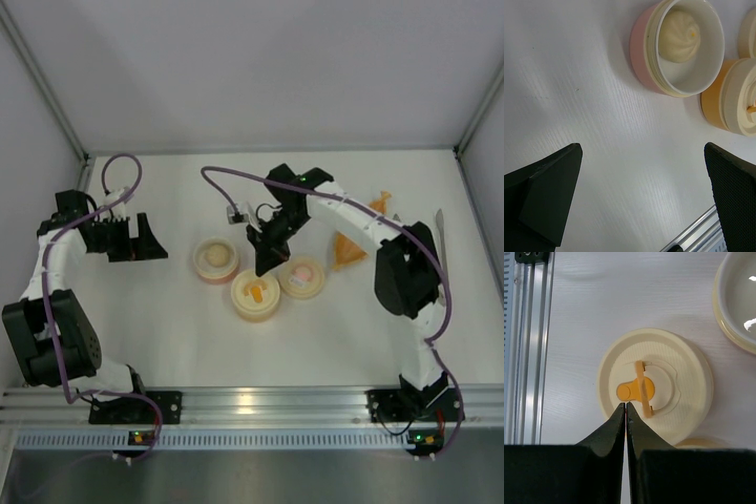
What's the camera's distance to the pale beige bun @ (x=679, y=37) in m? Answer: Around 0.238 m.
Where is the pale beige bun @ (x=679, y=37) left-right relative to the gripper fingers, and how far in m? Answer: 0.042 m to the right.
